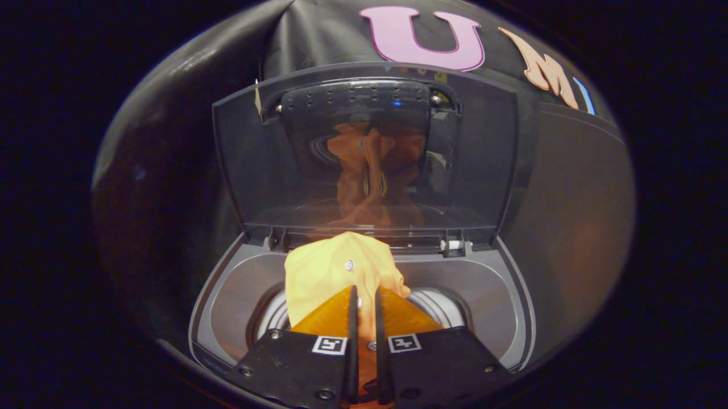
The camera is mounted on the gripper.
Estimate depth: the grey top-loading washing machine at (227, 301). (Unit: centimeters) I'd estimate 16.1 cm.
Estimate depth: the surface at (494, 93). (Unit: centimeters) I'd estimate 11.5 cm.
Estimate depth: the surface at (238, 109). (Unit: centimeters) I'd estimate 13.5 cm.
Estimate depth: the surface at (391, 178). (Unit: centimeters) I'd estimate 18.7 cm.
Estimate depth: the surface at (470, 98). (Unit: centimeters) I'd estimate 12.4 cm.
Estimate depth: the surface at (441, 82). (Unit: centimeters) I'd estimate 11.8 cm.
